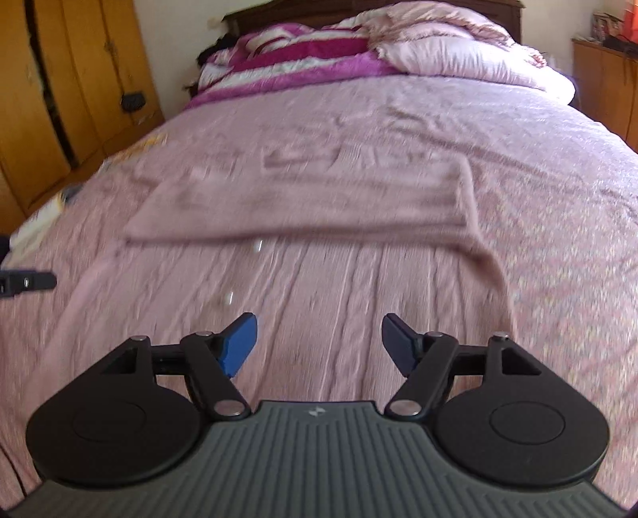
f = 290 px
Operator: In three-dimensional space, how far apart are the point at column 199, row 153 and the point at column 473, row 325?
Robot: 63 centimetres
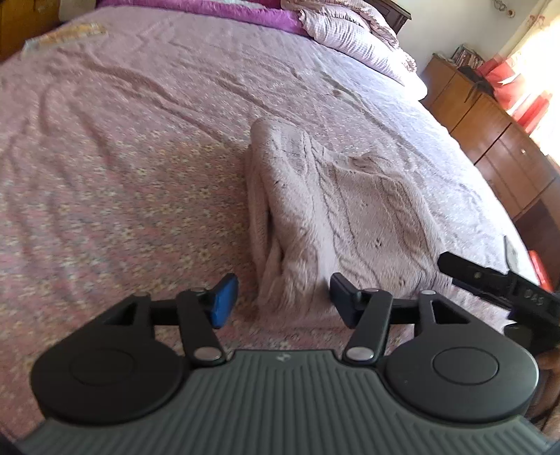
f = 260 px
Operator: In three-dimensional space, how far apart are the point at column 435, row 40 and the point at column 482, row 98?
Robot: 88 centimetres
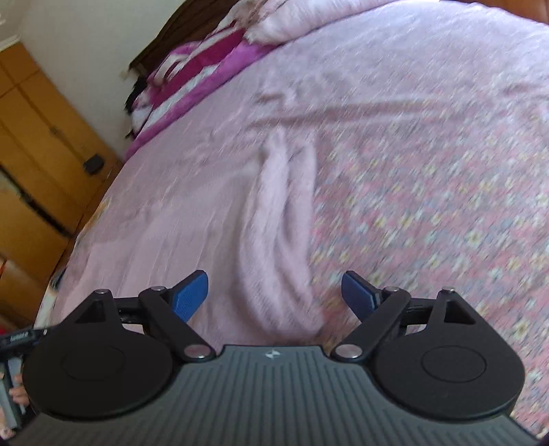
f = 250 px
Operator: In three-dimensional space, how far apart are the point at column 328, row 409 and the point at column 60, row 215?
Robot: 239 centimetres
